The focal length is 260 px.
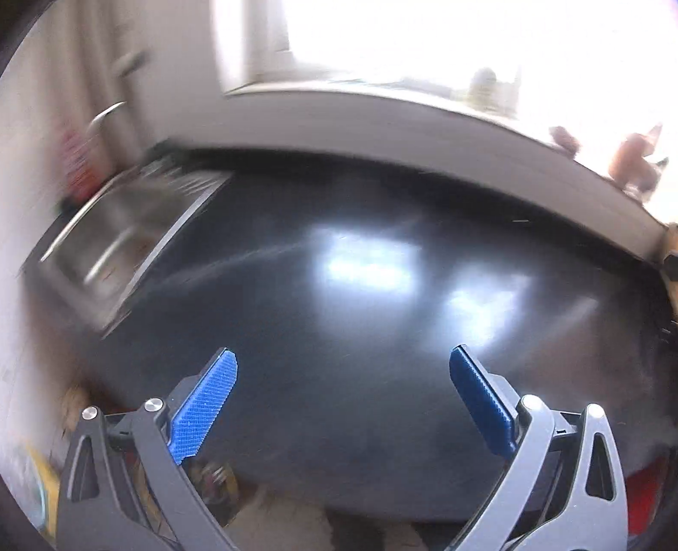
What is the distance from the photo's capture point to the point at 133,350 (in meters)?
0.263

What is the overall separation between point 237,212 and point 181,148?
13.17 inches

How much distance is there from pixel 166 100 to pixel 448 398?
0.795 meters

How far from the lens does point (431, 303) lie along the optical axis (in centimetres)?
31.7

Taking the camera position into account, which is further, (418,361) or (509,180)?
(509,180)

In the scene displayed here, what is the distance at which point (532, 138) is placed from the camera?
0.317 m

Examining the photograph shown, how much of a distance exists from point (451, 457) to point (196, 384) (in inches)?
9.93

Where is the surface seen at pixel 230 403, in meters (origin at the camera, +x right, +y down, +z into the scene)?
(-0.115, 0.136, 0.238)

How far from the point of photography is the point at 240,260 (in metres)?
0.356

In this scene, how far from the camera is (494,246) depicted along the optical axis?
0.383 metres

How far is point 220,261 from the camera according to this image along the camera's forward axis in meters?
0.355

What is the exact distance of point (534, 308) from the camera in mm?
311

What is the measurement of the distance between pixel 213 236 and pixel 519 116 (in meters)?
0.607

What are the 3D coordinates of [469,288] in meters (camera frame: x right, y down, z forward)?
(0.180, 0.018, 0.332)

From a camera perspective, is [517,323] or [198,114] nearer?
[517,323]

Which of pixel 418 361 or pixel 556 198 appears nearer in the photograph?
pixel 418 361

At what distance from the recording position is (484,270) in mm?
352

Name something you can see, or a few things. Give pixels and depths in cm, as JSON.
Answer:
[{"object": "blurred steel sink", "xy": [121, 241], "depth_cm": 60.2}]
